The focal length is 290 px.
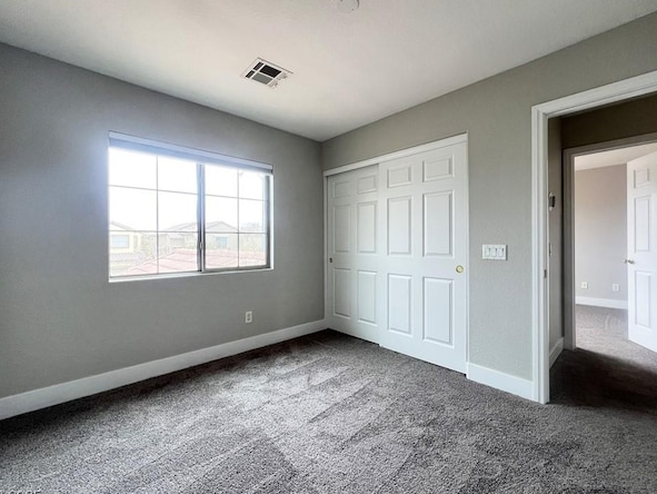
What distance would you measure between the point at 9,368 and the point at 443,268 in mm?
3456

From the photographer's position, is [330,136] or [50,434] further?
[330,136]

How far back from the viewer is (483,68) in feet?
7.61

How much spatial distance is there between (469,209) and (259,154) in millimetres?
2306

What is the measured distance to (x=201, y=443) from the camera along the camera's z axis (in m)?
1.77

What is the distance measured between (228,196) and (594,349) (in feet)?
14.4

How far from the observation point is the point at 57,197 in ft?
7.18

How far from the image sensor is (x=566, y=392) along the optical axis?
2371 millimetres

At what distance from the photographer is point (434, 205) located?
2.89 metres

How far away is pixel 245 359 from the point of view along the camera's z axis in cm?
303

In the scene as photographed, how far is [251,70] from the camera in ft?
7.58

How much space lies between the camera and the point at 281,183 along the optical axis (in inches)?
142

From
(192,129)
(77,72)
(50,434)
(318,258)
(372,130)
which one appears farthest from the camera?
(318,258)

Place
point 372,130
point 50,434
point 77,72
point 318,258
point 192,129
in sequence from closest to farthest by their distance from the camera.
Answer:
1. point 50,434
2. point 77,72
3. point 192,129
4. point 372,130
5. point 318,258

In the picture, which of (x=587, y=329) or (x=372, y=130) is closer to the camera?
(x=372, y=130)

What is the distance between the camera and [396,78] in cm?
245

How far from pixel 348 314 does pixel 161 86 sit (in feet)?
10.2

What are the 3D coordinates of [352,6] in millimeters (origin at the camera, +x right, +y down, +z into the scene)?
(138, -1367, 1665)

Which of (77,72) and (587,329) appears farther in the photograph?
(587,329)

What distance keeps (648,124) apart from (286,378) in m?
4.02

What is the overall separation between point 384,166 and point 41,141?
9.70ft

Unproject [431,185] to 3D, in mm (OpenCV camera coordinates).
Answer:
(1015, -608, 2902)

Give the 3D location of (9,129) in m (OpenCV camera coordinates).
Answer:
(-2.21, -0.81, 2.02)
